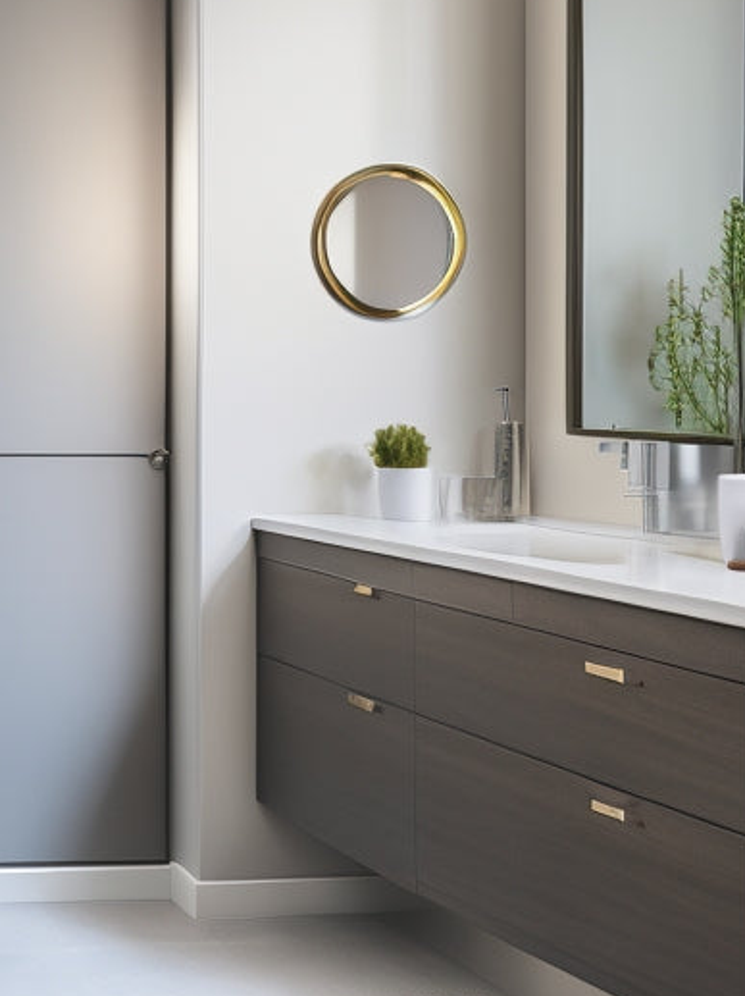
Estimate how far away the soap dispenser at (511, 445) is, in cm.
355.9
